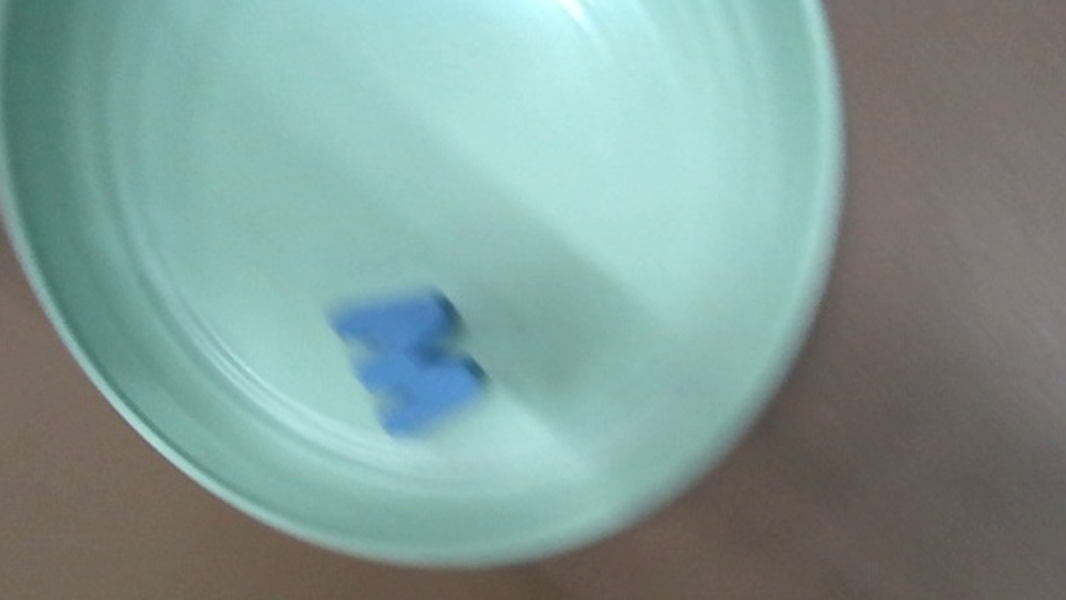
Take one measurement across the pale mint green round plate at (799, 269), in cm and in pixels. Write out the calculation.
Real size ≈ 19.8 cm
Edges: (5, 218), (837, 218)
Apparent size = 837 - 5 = 832 px
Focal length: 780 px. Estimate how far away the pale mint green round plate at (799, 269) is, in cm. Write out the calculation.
Depth = focal length * real size / apparent size = 780 * 19.8 / 832 = 18.6 cm
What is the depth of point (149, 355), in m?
0.213
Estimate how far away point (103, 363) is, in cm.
20.5
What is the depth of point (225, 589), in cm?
25.8
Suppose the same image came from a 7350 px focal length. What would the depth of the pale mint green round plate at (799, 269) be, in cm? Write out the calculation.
Depth = focal length * real size / apparent size = 7350 * 19.8 / 832 = 174.9 cm
